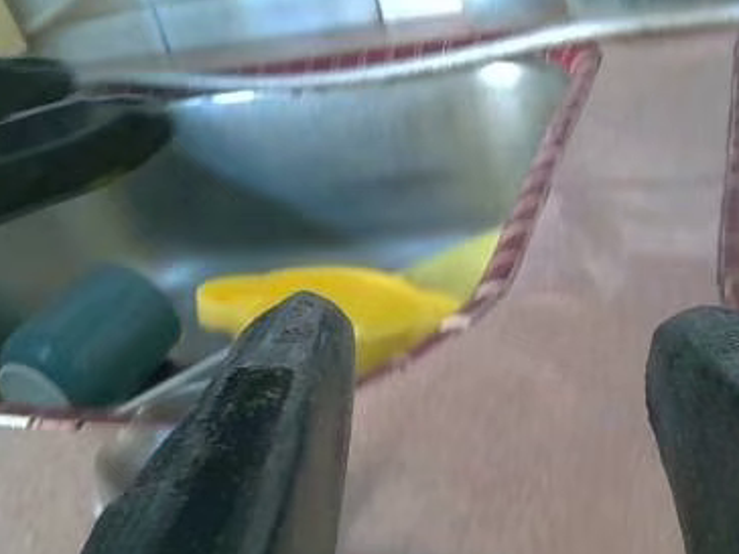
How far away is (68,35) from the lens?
27.24 inches

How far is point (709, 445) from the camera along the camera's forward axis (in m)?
0.08

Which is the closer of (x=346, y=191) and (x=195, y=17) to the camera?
(x=346, y=191)

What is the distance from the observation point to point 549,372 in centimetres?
21.1

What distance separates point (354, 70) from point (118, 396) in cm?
25.0

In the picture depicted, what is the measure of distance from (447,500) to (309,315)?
3.99 inches

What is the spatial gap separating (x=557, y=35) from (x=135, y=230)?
34.6cm

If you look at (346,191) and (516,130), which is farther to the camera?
(346,191)

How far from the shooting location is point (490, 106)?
48.4cm

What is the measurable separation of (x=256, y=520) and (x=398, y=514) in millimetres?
127

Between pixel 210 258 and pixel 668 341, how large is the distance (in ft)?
1.81

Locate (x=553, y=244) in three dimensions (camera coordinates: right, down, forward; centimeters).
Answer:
(6.1, -1.1, 26.8)

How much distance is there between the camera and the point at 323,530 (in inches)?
3.10

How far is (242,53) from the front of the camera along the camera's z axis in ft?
1.97

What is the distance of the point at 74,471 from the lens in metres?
0.23

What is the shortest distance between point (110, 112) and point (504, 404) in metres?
0.15

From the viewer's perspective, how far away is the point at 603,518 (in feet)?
0.55

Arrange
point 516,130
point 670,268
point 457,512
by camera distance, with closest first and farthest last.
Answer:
1. point 457,512
2. point 670,268
3. point 516,130

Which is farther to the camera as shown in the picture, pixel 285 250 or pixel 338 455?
pixel 285 250

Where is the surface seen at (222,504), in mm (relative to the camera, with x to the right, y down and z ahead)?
(-11, 17, 64)

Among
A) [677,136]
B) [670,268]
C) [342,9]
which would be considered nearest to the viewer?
[670,268]

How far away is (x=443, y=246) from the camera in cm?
54.9

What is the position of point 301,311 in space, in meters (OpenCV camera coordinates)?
(-0.008, 0.004, 0.097)
